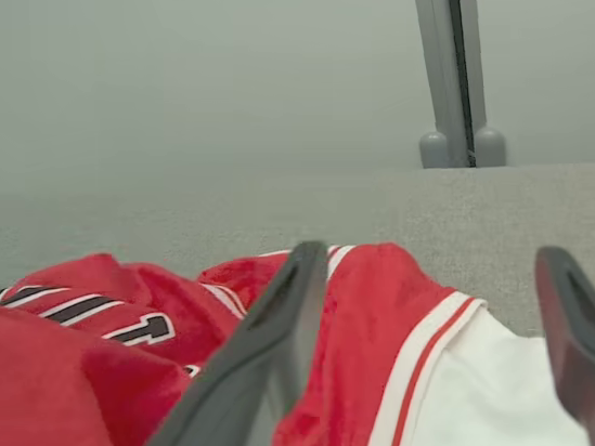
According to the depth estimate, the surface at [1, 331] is 7.8 inches from the camera.
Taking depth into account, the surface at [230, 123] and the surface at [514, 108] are 15.0 inches apart.
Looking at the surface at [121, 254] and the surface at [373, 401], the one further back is the surface at [121, 254].
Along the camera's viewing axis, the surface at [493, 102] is 23.7 inches out.
